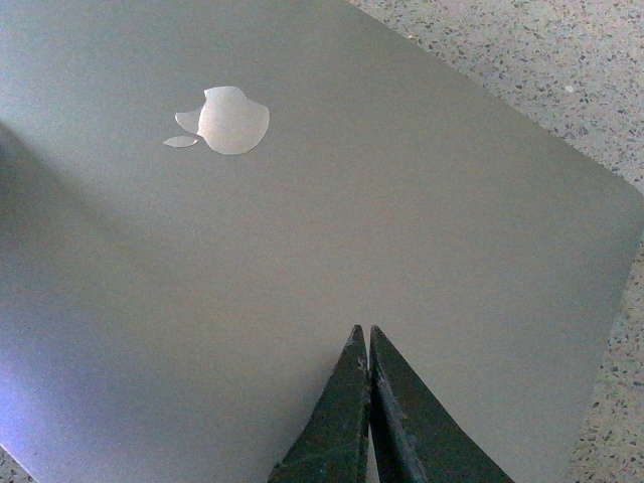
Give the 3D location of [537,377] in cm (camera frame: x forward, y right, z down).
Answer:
(14.3, 7.7, 4.7)

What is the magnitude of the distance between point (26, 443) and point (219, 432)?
0.046 meters

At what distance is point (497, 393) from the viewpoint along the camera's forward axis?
13.2 centimetres

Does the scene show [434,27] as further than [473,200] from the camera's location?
Yes

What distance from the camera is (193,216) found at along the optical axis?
4.97 inches

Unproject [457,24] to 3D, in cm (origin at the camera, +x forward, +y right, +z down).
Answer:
(21.0, 7.1, -11.7)

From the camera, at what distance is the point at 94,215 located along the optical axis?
0.402 ft

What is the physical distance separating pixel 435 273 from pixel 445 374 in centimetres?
3.4

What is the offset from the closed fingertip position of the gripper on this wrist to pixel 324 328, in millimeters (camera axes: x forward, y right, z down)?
(17, -7, 1)

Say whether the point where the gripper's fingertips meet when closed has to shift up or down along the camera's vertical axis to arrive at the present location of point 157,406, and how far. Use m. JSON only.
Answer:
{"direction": "down", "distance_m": 0.018}

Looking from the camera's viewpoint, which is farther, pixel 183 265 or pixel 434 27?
pixel 434 27

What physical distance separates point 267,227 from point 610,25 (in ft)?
0.708

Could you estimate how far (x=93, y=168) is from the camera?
0.130m

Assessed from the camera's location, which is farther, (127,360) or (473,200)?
(473,200)

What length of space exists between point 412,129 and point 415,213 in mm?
48

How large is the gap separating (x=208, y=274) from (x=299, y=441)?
6.7 centimetres

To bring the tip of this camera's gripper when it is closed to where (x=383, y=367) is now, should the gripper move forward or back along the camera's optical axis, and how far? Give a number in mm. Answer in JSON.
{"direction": "back", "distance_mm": 20}

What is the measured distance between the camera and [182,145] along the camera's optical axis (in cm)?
14.0

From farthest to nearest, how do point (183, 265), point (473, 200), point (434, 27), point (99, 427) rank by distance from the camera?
point (434, 27), point (473, 200), point (183, 265), point (99, 427)

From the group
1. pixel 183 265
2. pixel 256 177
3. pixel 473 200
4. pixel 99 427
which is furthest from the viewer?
pixel 473 200

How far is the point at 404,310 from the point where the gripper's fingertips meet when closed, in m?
0.032

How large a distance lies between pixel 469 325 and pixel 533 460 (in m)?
0.054

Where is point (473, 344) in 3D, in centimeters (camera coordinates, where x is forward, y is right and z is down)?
(13.1, 5.0, 3.2)

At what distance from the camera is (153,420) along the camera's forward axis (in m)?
0.101

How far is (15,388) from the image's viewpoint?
0.328 ft

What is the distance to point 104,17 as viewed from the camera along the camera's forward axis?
0.166 meters

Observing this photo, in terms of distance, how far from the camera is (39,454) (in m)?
0.095
